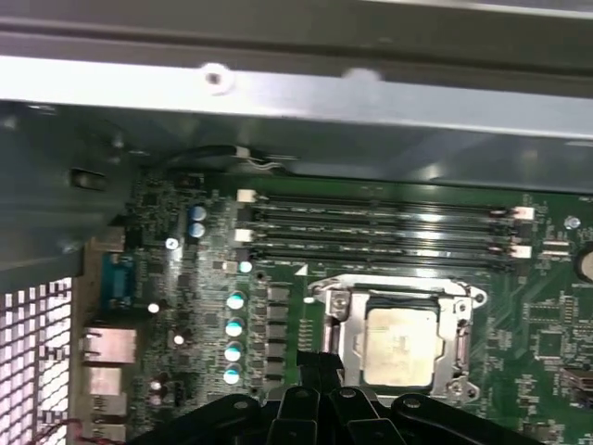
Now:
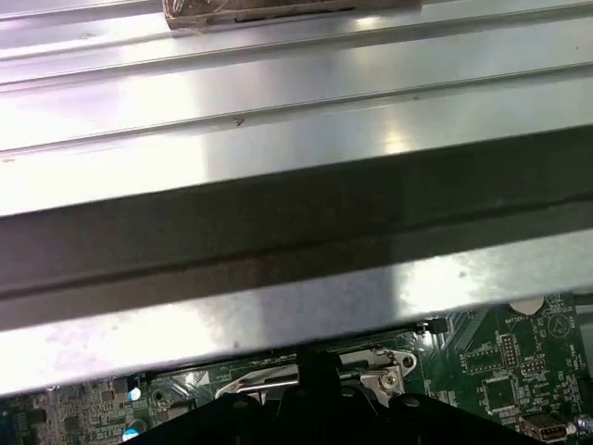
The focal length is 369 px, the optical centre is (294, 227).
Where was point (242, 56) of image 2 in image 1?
out of view
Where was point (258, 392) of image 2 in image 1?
[347, 291]
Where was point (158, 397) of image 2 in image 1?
[260, 276]
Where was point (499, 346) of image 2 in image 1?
[561, 304]
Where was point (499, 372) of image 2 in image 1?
[555, 326]
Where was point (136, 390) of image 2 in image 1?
[247, 263]
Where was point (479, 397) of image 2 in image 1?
[531, 342]
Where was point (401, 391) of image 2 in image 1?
[468, 320]
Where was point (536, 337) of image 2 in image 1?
out of view
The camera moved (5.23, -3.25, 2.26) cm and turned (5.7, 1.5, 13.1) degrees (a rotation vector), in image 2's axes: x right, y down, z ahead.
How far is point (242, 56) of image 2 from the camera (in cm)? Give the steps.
Match in image 1: out of view, so can't triangulate
Depth by eye ≈ 21.7 cm
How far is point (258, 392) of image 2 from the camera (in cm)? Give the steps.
Match in image 1: (347, 291)
Lens distortion: small
Without the rotation = (347, 291) rotated by (-5.7, -1.5, -13.1) degrees = (356, 316)
Shift in x = 356 − 258 = 98 px
Pixels from centre = 356 − 294 = 62 px
Depth = (focal length × move right − pixels from centre × move ahead) / shift = (369 × 5.23 − 62 × 2.26) / 98 = (1929.87 − 140.12) / 98 = 1789.75 / 98 = 18.3 cm
